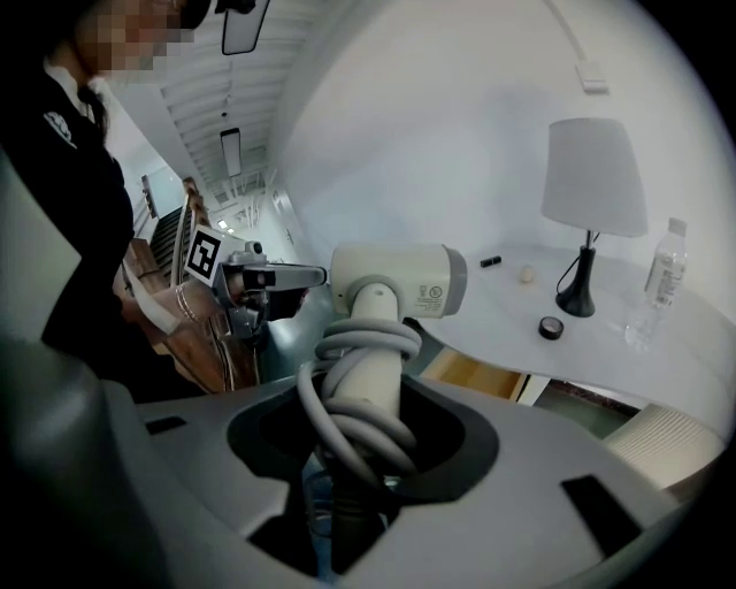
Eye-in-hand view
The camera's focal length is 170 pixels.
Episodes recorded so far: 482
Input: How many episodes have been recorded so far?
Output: 482 episodes
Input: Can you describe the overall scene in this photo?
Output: A fisheye view shows a pale hair dryer with its grey cord wrapped around the handle, held up in the middle of the view. To the right is a white table with a lamp, a clear plastic bottle and a few small items, while a person in dark clothing stands on the left holding a device with a black-and-white square marker. Behind them, a long room with ceiling lights stretches away.
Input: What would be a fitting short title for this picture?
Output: Hair dryer beside a white table
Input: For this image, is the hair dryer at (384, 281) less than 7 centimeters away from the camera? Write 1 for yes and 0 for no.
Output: 0
